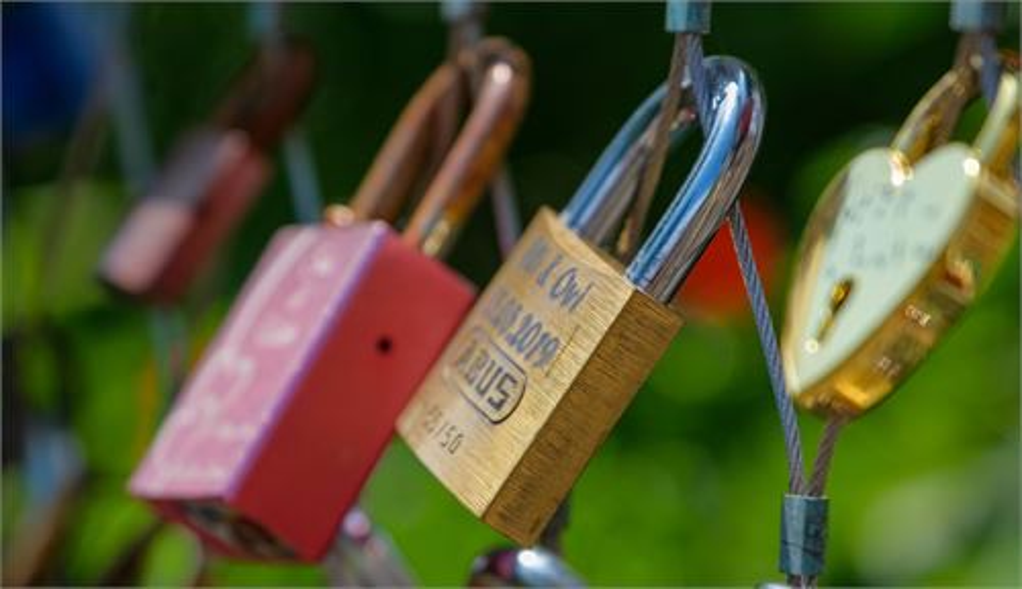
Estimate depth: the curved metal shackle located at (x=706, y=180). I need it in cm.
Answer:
Roughly 48 cm from the viewpoint.
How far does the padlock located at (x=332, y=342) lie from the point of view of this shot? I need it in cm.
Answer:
Somewhere near 54 cm.
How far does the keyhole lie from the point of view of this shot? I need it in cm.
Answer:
49 cm or so.
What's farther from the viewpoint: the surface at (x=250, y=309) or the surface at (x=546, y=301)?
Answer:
The surface at (x=250, y=309) is deeper.
